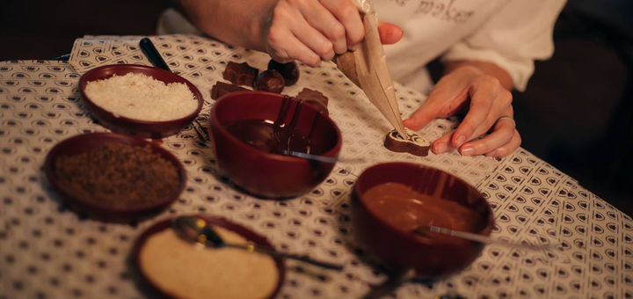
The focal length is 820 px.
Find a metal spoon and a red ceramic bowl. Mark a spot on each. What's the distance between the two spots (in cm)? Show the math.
Metal spoon: pixel (215, 241), depth: about 65.6 cm
Red ceramic bowl: pixel (412, 244), depth: about 66.0 cm
Offset across the image: about 15.8 cm
Depth offset = 66.0 - 65.6 = 0.4 cm
Distance = sqrt(offset across the image^2 + depth offset^2) = sqrt(15.8^2 + 0.4^2) = 15.8 cm
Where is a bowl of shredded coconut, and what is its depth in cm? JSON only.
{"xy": [140, 99], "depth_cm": 80.7}
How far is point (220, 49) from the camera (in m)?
1.021
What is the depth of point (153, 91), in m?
0.831
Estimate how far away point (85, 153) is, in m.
0.706
